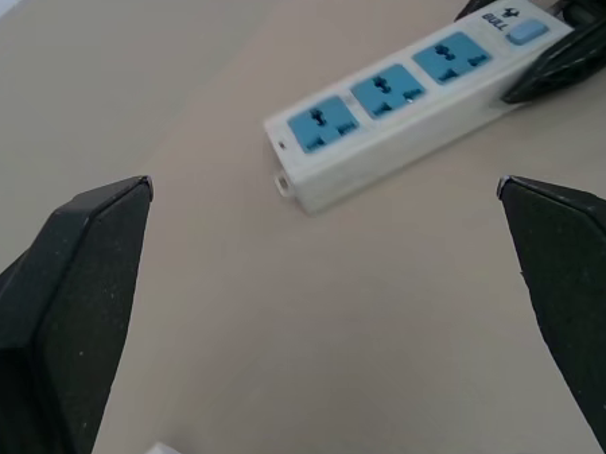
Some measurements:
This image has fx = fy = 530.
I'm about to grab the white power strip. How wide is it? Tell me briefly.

About 60 millimeters, judging by the image.

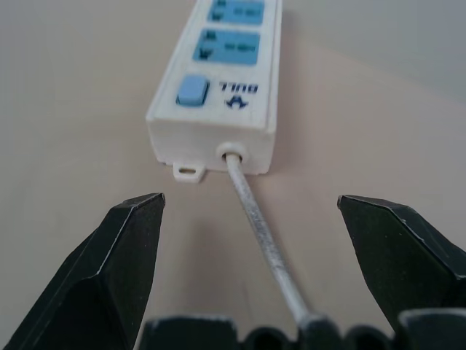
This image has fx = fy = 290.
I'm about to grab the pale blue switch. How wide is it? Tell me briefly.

About 14 millimeters, judging by the image.

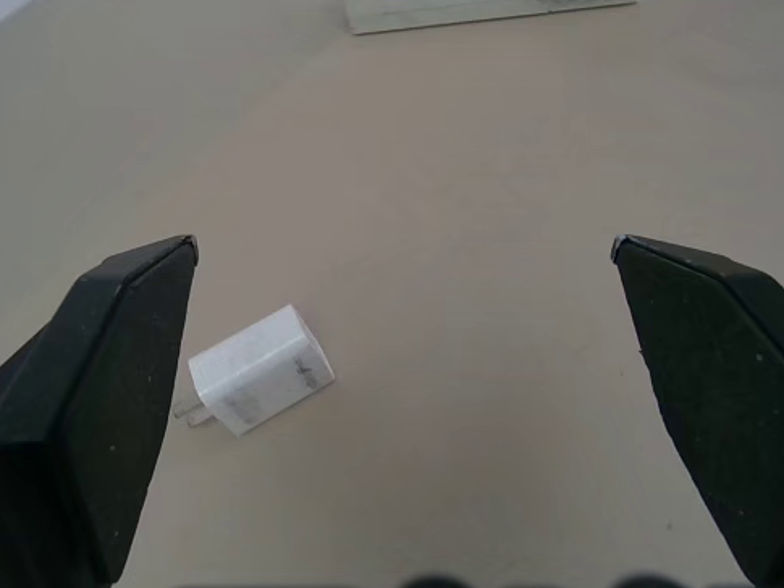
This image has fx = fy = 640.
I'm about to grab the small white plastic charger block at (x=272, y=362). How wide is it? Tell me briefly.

About 46 millimeters, judging by the image.

